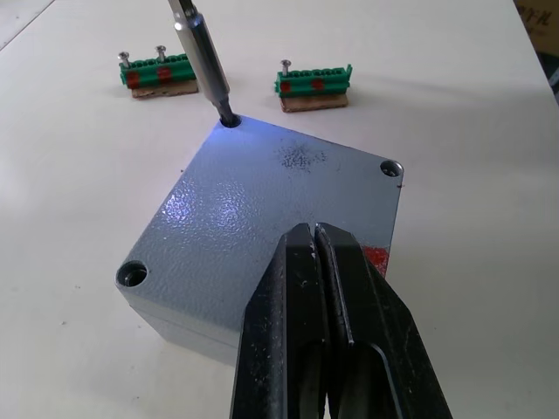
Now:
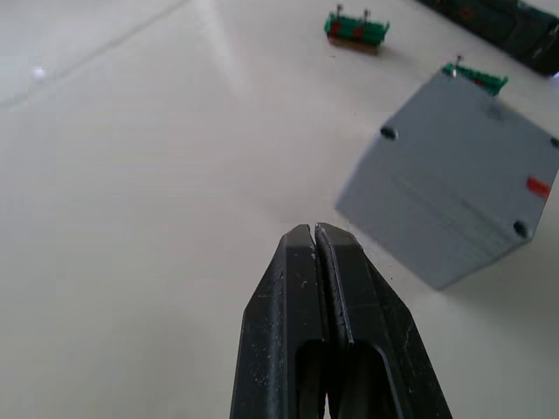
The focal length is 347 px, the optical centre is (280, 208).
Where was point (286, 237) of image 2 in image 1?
on the gripper
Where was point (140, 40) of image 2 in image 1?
out of view
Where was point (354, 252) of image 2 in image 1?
on the gripper
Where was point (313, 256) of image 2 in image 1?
on the gripper
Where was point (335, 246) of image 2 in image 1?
on the gripper
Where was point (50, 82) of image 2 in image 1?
out of view
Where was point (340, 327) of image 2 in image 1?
on the gripper
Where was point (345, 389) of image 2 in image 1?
on the gripper
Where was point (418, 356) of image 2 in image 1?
on the gripper
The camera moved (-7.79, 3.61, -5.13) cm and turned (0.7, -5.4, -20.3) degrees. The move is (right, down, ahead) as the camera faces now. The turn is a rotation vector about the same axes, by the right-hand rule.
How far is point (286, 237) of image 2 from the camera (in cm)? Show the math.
Match in image 1: it moves with the camera, so can't triangulate
Depth ≈ 8.2 cm
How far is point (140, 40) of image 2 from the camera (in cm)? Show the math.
Match in image 1: out of view, so can't triangulate
Depth ≈ 24.9 cm
